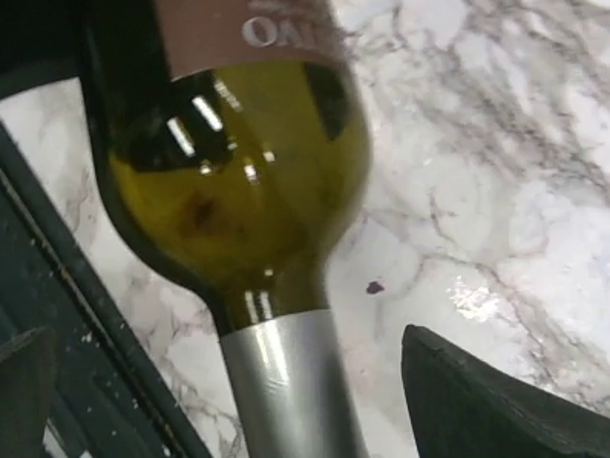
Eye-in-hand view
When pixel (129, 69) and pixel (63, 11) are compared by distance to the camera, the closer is pixel (129, 69).
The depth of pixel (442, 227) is 35.3 cm.
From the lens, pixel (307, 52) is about 13.8 cm away.
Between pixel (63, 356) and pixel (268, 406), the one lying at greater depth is pixel (63, 356).
